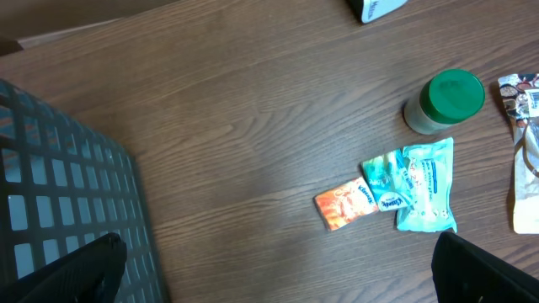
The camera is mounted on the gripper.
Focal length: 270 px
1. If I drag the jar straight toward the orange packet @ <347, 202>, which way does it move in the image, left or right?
Left
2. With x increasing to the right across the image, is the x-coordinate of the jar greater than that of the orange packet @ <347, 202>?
Yes
